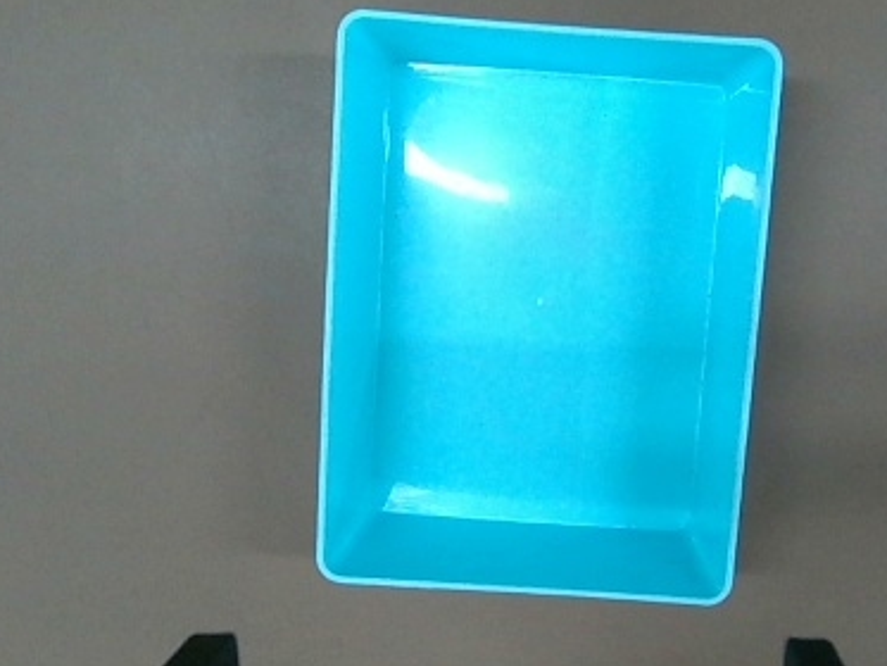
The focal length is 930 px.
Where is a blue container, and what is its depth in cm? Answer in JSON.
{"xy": [548, 220], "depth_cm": 60.7}
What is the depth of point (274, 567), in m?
0.634
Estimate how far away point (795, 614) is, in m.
0.646
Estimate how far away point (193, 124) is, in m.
0.594
